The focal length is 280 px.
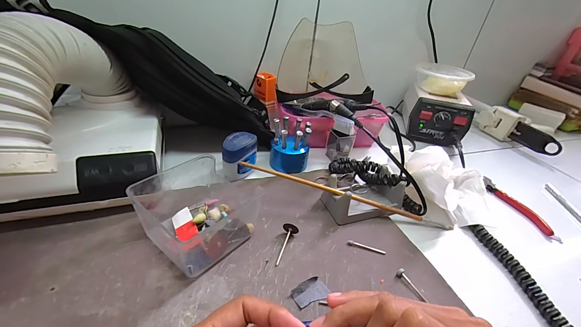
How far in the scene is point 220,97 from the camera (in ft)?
1.248

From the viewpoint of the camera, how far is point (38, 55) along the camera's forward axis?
0.693ft

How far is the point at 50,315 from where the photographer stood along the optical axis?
0.716 ft

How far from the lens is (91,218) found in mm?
302

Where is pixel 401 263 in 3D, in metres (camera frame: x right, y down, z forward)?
(0.118, 0.107, 0.293)

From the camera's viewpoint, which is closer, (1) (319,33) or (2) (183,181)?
(2) (183,181)

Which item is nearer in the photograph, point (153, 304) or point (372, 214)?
point (153, 304)

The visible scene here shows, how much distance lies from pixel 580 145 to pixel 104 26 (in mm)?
954

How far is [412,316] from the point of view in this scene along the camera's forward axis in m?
0.134

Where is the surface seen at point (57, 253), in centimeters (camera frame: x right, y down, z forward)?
(-22.3, 8.6, 26.3)

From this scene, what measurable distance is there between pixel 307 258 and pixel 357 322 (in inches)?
4.75

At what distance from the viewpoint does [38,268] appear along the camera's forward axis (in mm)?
248

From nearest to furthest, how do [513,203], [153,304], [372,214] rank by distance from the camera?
[153,304] → [372,214] → [513,203]

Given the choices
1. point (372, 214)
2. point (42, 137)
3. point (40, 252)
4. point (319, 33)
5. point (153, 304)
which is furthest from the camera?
point (319, 33)

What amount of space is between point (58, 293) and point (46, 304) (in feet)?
0.036

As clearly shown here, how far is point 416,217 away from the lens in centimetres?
34.7

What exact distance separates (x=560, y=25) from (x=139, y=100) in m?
0.990

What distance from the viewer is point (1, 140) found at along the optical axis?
185 mm

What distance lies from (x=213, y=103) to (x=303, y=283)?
0.882 feet

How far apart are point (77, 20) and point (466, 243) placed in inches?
19.72

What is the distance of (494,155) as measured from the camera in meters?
0.580

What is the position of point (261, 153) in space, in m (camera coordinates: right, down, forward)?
(-0.047, -0.016, 0.436)

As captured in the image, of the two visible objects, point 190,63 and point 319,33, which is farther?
point 319,33
